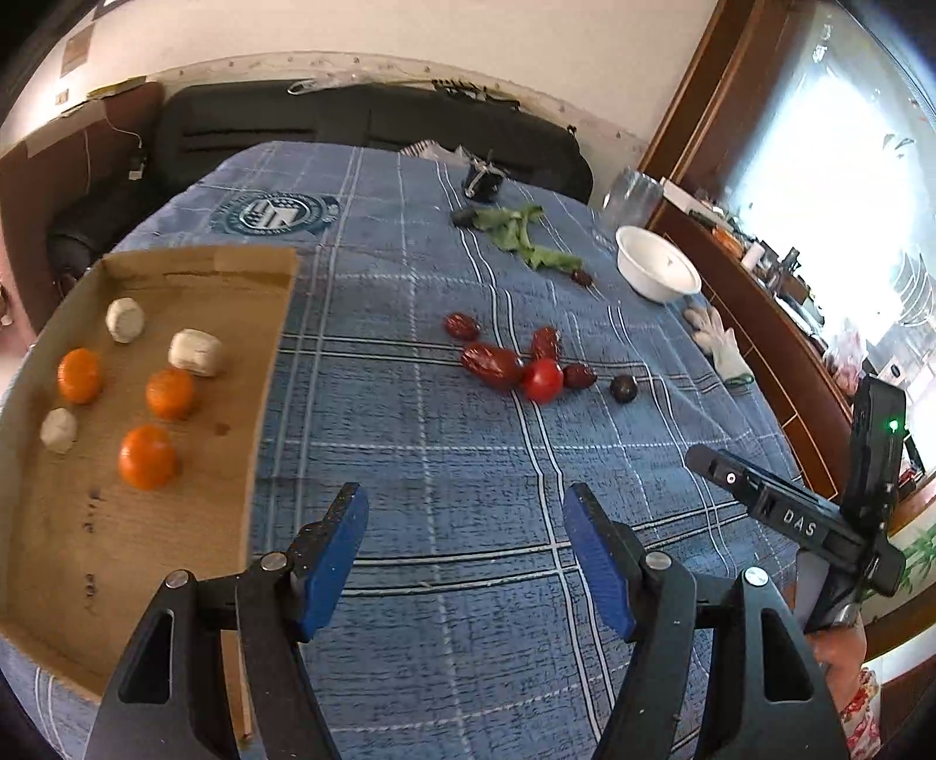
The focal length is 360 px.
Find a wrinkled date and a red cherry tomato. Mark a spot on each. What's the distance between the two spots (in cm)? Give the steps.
Wrinkled date: at (495, 365), depth ≈ 24.5 cm
Red cherry tomato: at (544, 376), depth ≈ 24.8 cm
Gap across the image ≈ 3.5 cm
Depth gap = 24.8 - 24.5 = 0.3 cm
Straight-line distance = √(gap across the image² + depth gap²) = √(3.5² + 0.3²) = 3.5 cm
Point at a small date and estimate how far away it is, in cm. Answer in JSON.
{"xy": [547, 344], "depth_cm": 27.6}
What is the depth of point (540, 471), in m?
0.220
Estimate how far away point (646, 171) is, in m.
1.119
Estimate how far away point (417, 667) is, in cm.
13.0
